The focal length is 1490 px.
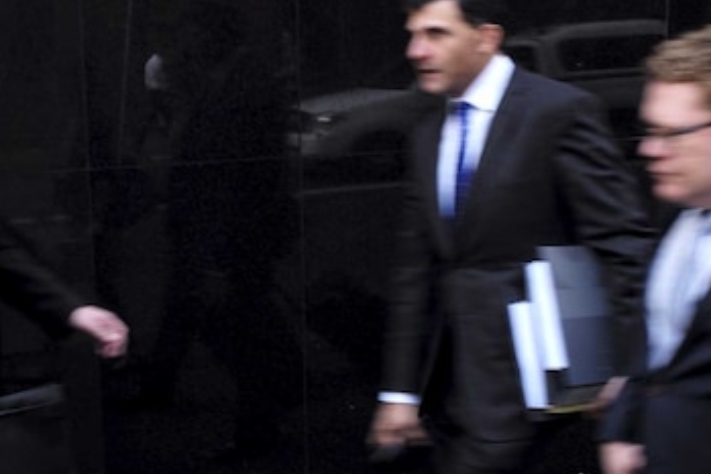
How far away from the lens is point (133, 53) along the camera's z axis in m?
4.76

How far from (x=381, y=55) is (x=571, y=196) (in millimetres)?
1639

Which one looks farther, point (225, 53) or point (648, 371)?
point (225, 53)

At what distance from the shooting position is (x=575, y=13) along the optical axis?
5.51 metres

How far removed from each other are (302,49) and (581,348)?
1842mm

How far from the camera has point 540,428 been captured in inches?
146

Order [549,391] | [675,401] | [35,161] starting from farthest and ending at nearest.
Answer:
1. [35,161]
2. [549,391]
3. [675,401]

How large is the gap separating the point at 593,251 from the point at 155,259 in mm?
1723

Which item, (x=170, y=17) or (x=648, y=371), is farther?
(x=170, y=17)

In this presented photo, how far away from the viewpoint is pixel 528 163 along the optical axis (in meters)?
3.67

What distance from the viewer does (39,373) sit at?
474cm

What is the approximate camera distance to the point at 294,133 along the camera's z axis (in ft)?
16.5

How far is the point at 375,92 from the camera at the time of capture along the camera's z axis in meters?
5.17

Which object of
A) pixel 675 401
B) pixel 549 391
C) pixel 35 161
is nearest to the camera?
pixel 675 401

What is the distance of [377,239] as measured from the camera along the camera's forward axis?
5251 mm

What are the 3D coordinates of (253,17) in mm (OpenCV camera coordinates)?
(-339, -726, 4946)

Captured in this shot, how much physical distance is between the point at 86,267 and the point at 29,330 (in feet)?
0.90

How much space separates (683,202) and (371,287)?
2.43 metres

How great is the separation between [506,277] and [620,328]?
0.99 ft

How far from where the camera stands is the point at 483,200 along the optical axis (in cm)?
368

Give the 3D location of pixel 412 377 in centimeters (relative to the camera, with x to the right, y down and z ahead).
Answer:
(15, 36, 385)

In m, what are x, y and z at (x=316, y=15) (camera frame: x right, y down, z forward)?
(-0.13, -0.75, 5.05)

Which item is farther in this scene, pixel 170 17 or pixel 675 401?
pixel 170 17
